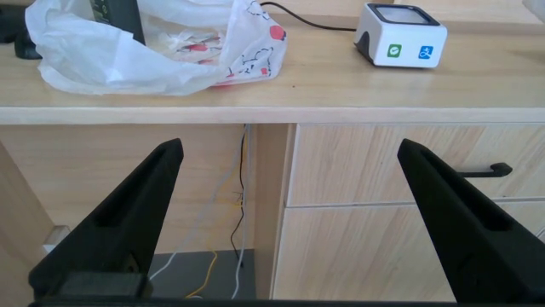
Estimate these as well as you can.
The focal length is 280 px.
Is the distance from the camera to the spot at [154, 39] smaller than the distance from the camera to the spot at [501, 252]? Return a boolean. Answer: False
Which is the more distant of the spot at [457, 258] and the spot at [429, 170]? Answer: It's the spot at [429, 170].
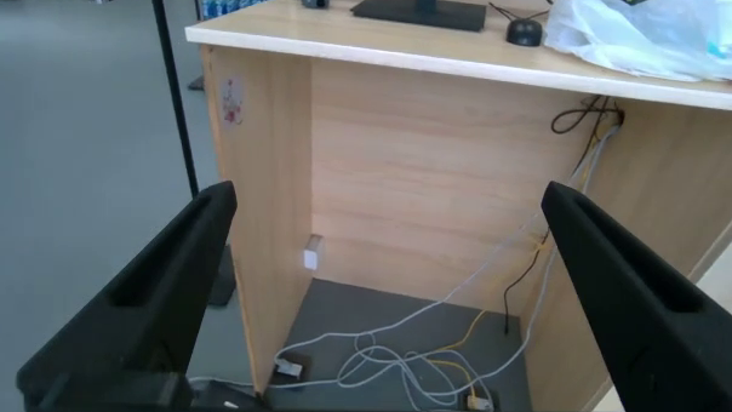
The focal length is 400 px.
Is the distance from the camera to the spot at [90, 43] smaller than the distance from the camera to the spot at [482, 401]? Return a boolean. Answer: False
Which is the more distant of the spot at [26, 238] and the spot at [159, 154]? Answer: It's the spot at [159, 154].
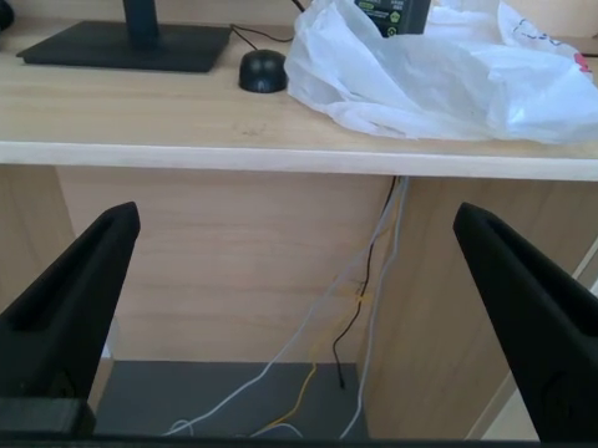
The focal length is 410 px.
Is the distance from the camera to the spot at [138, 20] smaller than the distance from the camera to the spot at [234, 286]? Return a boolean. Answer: True
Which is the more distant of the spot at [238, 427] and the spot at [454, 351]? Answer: It's the spot at [238, 427].
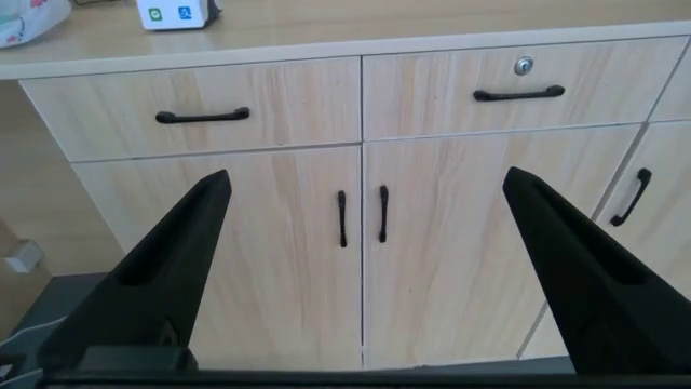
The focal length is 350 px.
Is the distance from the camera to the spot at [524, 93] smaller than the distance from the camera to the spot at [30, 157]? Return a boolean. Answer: True
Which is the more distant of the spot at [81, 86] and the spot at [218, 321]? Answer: It's the spot at [218, 321].
